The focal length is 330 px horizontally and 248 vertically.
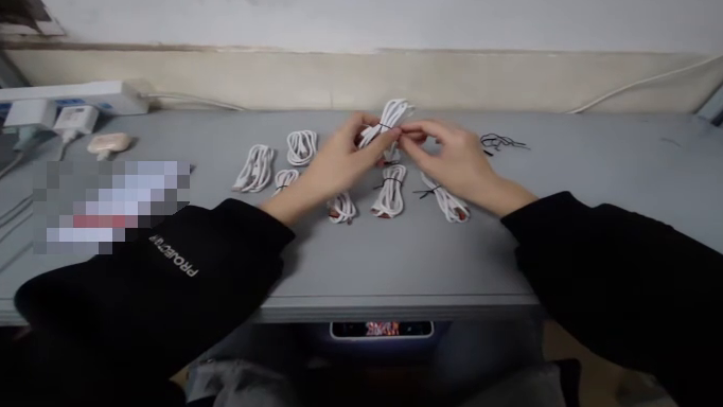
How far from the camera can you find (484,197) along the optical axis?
0.29 metres

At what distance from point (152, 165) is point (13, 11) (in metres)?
0.36

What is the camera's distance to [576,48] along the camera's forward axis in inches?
17.11

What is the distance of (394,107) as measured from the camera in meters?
0.31

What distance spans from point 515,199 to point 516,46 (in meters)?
0.34

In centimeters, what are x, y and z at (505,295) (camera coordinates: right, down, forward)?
(11.6, 9.5, 29.0)

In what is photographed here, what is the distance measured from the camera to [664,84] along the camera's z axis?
477 mm

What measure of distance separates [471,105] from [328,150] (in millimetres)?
344

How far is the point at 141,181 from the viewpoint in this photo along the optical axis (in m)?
0.39

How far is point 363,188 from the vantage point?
383mm

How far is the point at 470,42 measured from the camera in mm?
427

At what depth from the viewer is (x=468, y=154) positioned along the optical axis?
0.29 m

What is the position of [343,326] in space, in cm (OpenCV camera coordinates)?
(-2.4, 23.4, 55.6)

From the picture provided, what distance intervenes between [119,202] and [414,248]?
314 millimetres

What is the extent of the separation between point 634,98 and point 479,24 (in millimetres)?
327

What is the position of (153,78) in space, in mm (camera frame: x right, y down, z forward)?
(-330, -261, 502)

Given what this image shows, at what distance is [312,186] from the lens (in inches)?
11.33

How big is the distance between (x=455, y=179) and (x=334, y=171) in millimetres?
109
